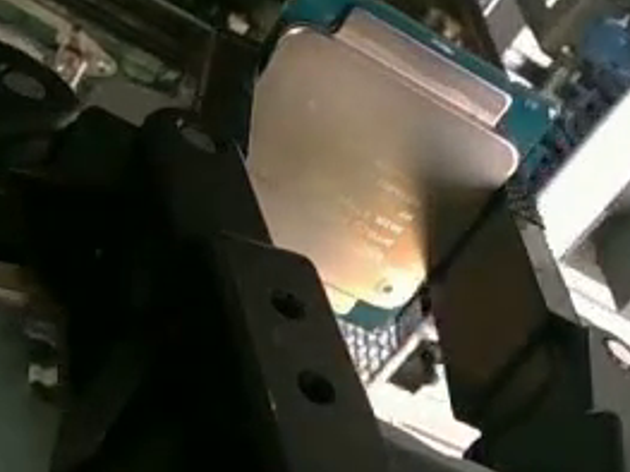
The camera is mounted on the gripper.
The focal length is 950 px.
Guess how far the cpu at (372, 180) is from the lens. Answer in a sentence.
The depth of the cpu at (372, 180) is 5.7 in.
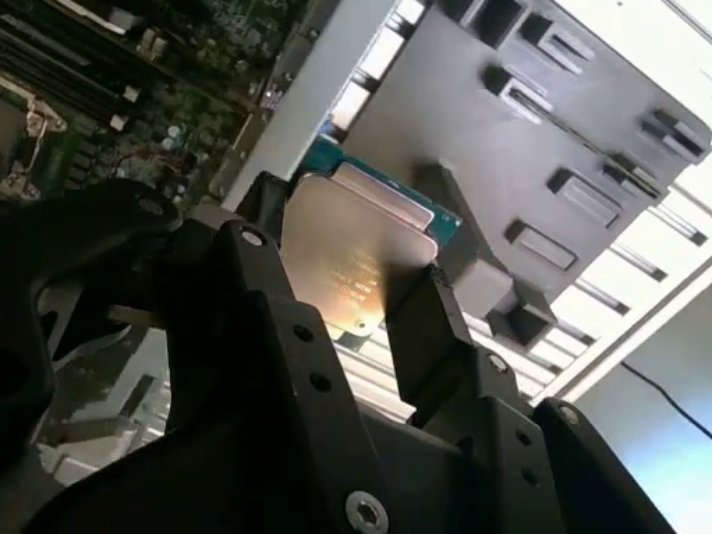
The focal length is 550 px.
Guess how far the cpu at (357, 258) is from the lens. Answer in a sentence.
The depth of the cpu at (357, 258) is 5.7 in.
